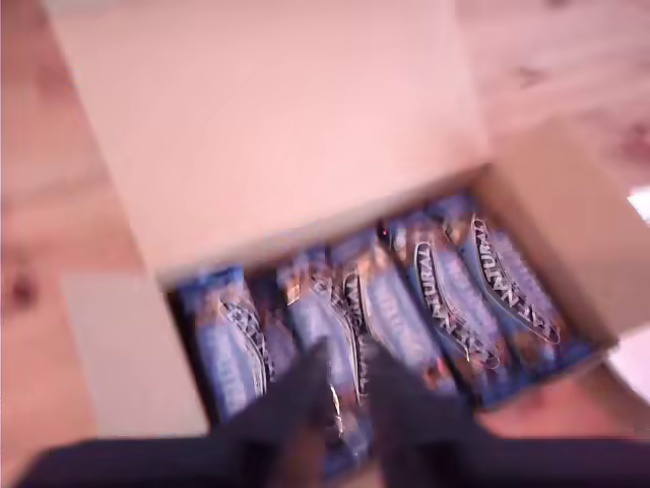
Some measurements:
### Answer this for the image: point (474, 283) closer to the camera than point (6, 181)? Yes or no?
yes

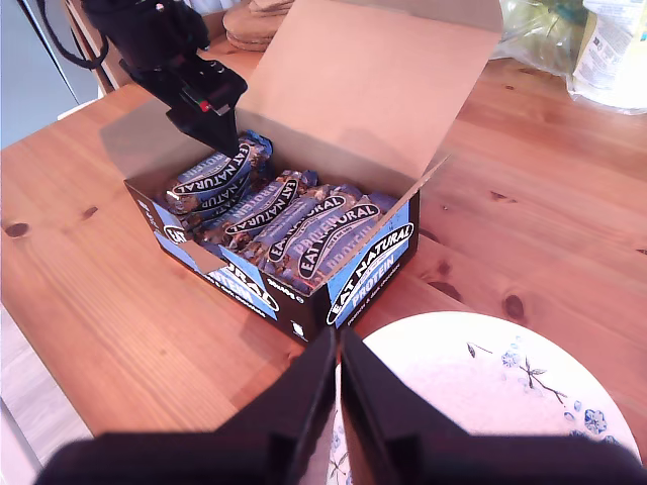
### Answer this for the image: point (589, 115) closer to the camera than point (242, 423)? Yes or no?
no

